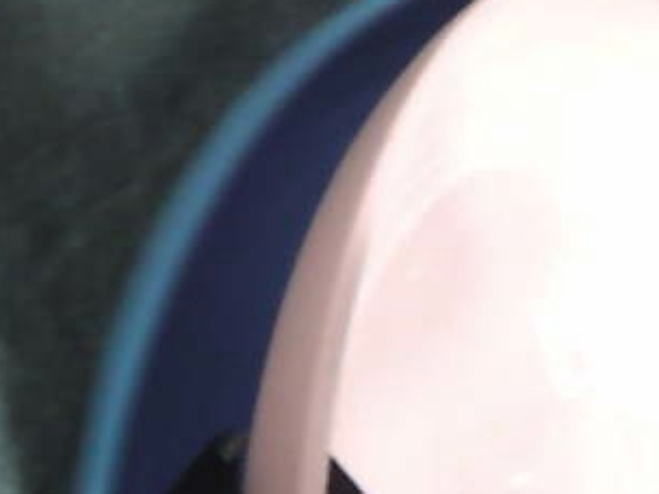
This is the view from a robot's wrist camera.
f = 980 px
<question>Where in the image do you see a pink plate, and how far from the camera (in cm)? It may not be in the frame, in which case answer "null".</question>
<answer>(597, 362), 20.7 cm</answer>
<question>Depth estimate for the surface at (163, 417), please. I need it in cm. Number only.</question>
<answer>16.5</answer>
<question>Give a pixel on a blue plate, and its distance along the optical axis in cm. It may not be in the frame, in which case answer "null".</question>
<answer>(187, 297), 16.9 cm</answer>
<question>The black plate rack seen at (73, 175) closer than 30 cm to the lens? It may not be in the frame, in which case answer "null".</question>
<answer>null</answer>
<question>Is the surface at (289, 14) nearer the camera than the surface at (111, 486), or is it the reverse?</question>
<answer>surface at (111, 486)</answer>
